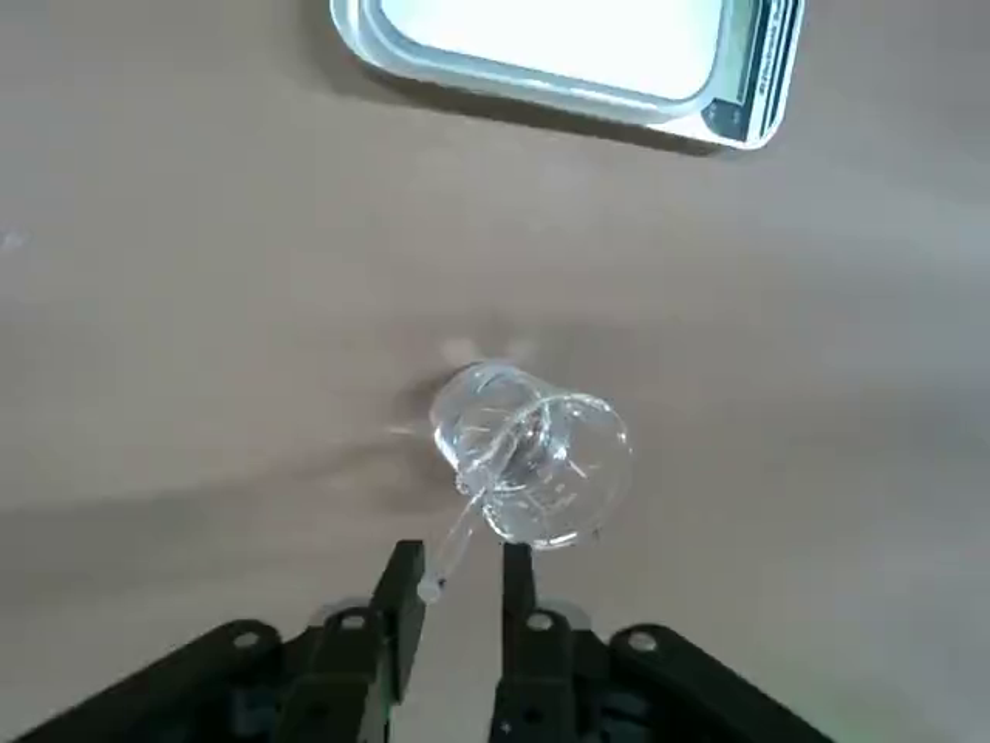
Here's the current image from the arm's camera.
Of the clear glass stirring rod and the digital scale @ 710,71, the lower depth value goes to the digital scale.
